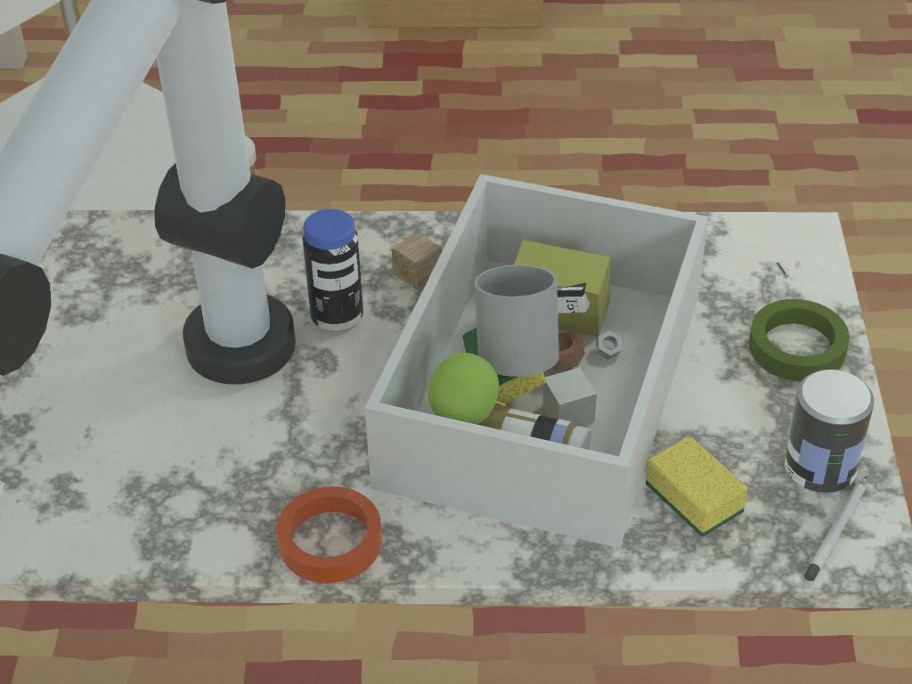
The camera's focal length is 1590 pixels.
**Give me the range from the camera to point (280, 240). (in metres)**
1.90 metres.

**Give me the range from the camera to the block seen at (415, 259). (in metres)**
1.81 metres.

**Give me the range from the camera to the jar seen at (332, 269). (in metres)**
1.72 metres.

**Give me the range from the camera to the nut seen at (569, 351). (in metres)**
1.70 metres.

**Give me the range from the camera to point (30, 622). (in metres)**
2.40 metres.

